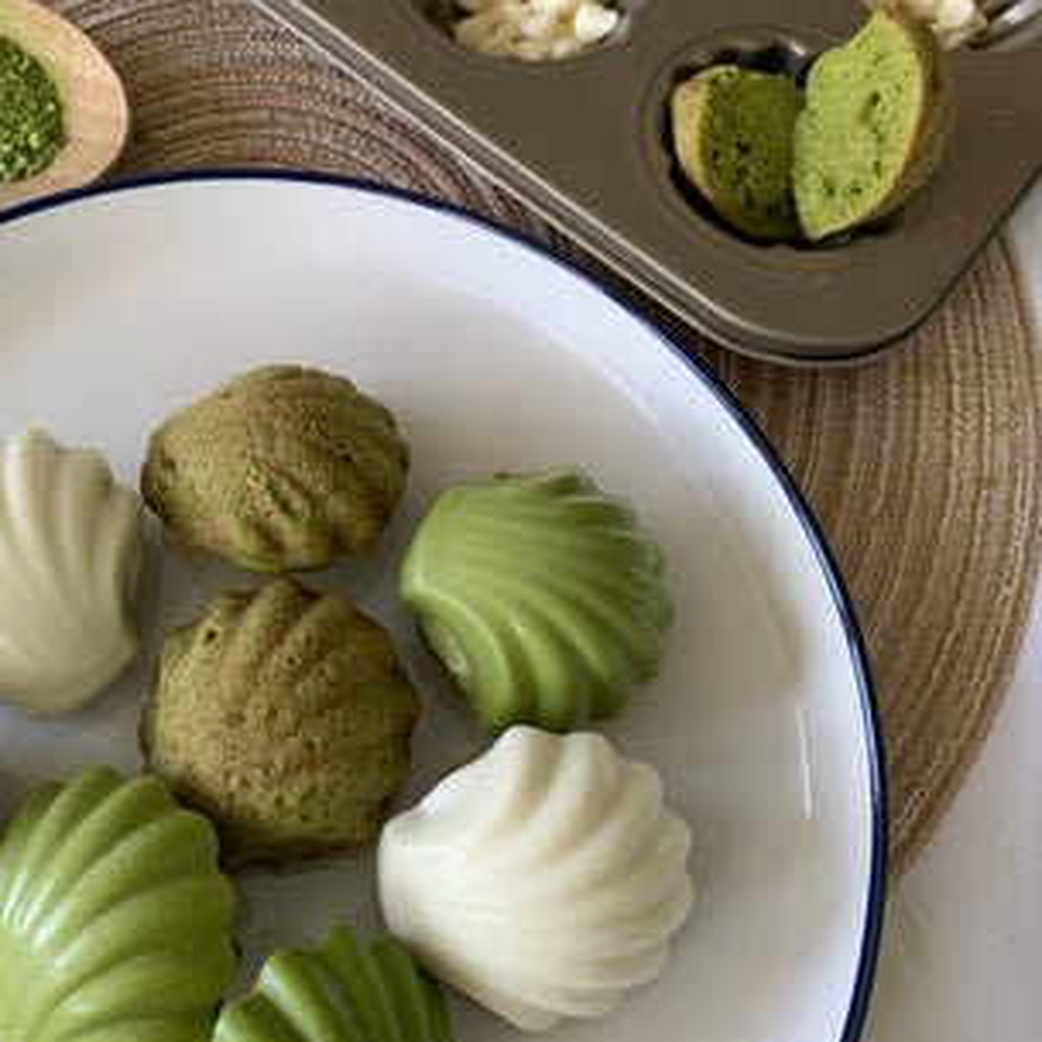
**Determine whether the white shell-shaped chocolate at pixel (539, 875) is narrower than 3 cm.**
No

